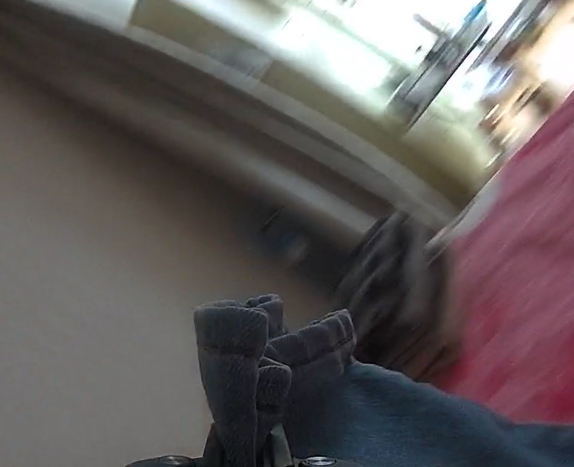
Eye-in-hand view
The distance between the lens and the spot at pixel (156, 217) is 181 cm.
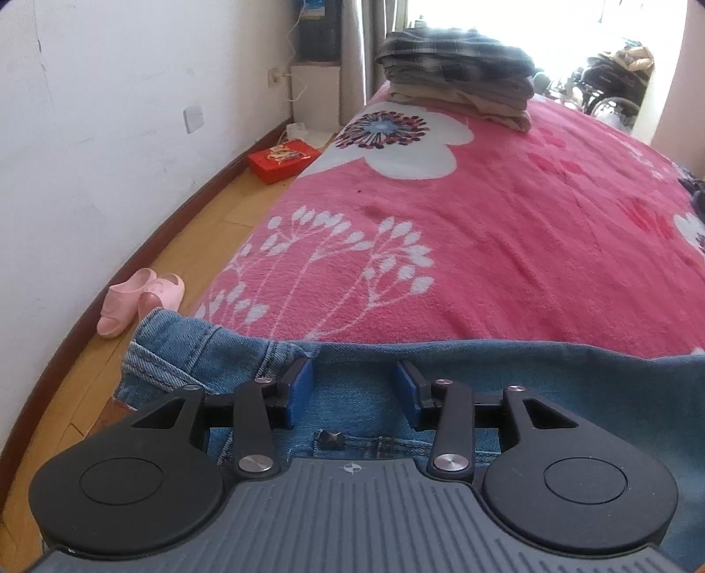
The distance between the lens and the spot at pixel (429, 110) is 43 cm.
